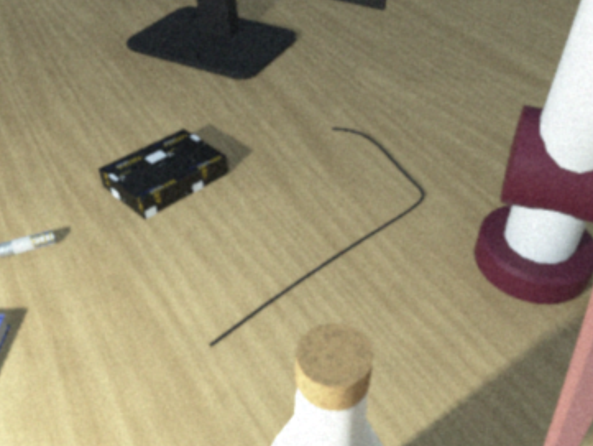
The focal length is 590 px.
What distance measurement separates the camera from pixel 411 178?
0.680 m

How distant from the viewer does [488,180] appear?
26.89 inches

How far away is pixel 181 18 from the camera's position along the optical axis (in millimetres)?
981

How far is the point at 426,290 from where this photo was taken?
0.557m

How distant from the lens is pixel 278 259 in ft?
1.937

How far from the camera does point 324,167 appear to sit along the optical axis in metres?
0.703

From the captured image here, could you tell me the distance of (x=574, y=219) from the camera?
19.58 inches

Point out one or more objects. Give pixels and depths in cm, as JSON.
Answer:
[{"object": "box", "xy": [163, 171], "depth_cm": 65.3}]
